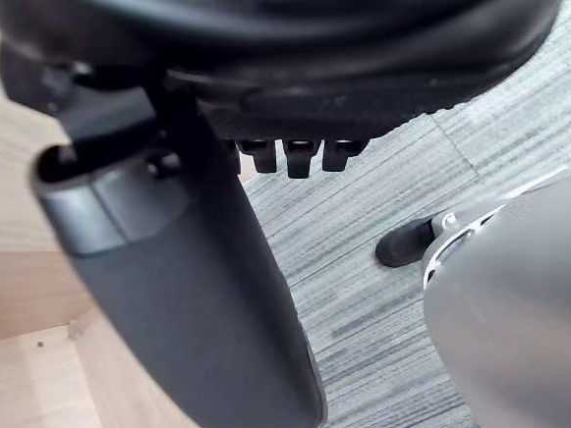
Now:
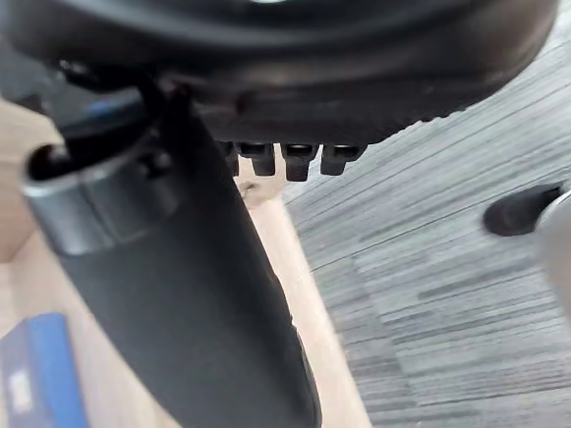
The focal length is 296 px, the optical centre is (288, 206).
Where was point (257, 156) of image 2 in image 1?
on the gripper
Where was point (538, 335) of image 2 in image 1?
[435, 356]
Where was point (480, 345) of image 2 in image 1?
[390, 375]
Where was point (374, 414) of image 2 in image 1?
out of view
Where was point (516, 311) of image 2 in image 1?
[414, 336]
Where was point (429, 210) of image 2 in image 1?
[332, 249]
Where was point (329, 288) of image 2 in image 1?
hidden
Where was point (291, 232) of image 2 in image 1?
hidden
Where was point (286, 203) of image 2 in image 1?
hidden
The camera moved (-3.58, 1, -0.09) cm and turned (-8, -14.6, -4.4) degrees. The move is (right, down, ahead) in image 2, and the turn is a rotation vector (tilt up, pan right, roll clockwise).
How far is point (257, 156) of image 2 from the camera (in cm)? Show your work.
In image 1: it moves with the camera, so can't triangulate
Depth: about 12.7 cm
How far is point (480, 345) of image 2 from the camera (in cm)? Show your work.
In image 1: (390, 375)
Lens distortion: small
Without the rotation = (390, 375) rotated by (8, 14.6, 4.4) degrees = (460, 351)
Shift in x = 460 - 480 = -20 px
Pixels from centre = 460 - 288 = 172 px
Depth = (focal length * move right - pixels from centre * move ahead) / shift = (296 * (-3.58) - 172 * (-0.09)) / (-20) = (-1059.68 - (-15.48)) / (-20) = -1044.2 / (-20) = 52.2 cm
